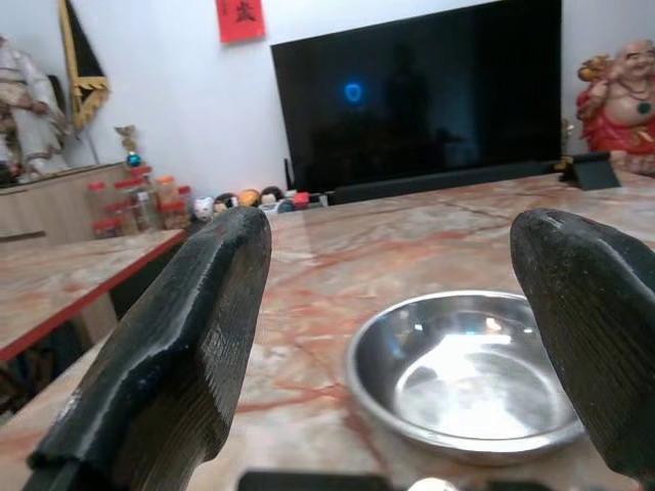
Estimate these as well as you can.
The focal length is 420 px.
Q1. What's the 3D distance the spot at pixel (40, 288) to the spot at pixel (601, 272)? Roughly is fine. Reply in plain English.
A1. I get 925 mm.

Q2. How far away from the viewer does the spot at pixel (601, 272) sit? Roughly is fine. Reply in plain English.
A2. The depth is 68 mm.

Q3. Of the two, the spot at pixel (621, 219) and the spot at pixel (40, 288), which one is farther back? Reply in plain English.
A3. It's the spot at pixel (40, 288).

